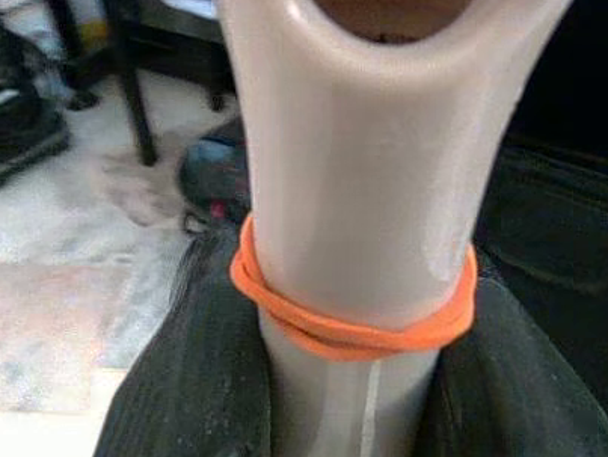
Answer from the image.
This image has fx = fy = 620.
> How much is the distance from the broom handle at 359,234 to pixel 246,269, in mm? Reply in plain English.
Measured in 3D, the distance from the broom handle at 359,234 to pixel 246,269 is 14 millimetres.
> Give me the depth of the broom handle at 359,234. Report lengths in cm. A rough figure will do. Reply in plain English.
In camera coordinates, the broom handle at 359,234 has a depth of 6 centimetres.
